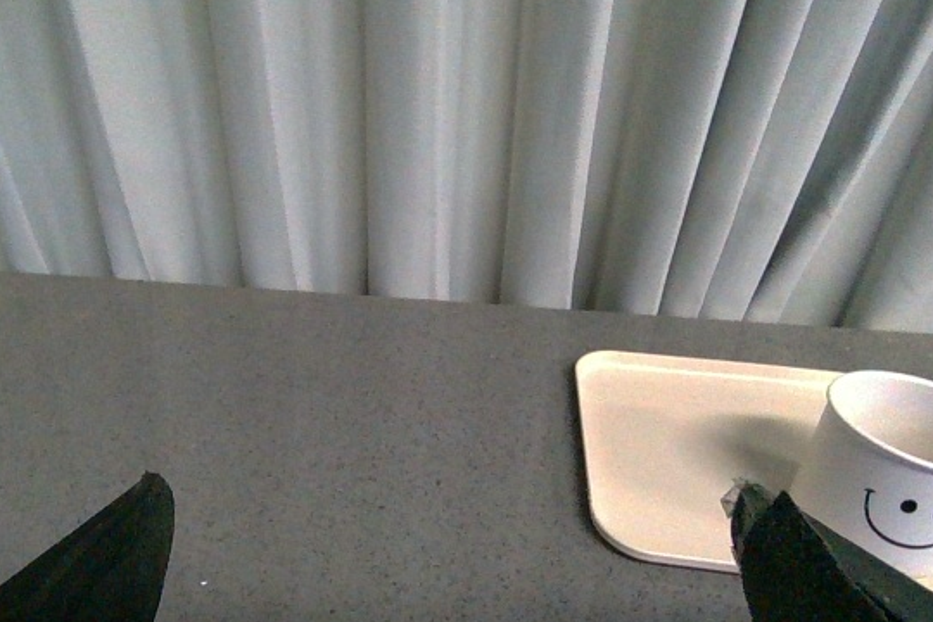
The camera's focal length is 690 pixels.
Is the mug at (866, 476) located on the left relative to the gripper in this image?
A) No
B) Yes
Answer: A
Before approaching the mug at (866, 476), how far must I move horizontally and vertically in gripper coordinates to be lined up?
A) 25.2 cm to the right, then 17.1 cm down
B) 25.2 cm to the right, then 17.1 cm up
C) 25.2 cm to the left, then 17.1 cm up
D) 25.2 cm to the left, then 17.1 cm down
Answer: A
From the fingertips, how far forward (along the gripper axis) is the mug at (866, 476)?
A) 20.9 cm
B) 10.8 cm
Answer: A
